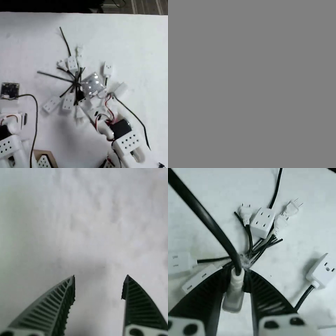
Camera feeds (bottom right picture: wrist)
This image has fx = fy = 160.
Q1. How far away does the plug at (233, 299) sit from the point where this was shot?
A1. 125 millimeters

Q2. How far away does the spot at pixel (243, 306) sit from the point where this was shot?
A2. 206 millimeters

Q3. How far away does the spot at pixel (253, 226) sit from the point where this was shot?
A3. 247 millimeters

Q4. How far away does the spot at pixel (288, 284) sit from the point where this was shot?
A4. 230 millimeters

